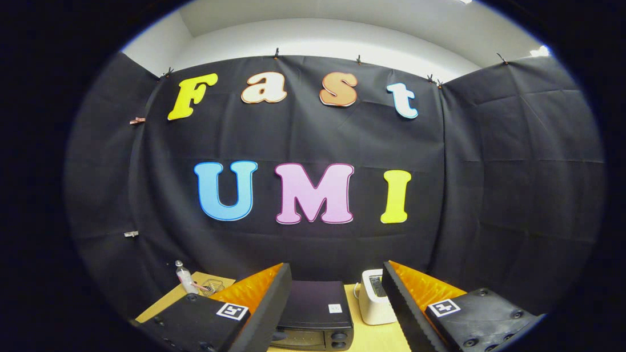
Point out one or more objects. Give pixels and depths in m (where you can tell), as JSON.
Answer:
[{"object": "black toaster oven", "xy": [313, 318], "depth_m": 0.288}, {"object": "small bottle", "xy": [185, 277]}, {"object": "little wire basket", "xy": [212, 287]}, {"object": "white pop-up toaster", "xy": [374, 296], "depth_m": 0.387}]

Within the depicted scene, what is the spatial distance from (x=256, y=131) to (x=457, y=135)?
111.3 cm

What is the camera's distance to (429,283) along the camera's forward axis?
80 mm

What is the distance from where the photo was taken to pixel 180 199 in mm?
757

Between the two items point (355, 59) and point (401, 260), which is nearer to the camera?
point (401, 260)

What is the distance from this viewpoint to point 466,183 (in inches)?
29.52

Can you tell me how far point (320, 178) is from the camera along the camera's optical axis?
0.835m

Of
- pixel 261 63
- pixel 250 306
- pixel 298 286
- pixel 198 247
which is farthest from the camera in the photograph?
pixel 261 63

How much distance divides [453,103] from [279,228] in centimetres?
134.9

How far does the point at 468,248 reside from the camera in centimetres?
63.2

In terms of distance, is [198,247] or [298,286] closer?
[298,286]

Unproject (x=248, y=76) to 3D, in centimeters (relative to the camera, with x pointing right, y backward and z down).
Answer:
(-37.4, -85.4, -63.0)

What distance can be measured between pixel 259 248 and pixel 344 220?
421 mm

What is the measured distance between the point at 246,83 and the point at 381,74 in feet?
2.608

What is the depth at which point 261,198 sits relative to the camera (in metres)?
0.804

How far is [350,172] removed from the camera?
845 millimetres

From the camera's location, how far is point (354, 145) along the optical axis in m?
0.870

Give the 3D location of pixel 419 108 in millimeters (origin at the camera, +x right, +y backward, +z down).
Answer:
(635, -947, -491)
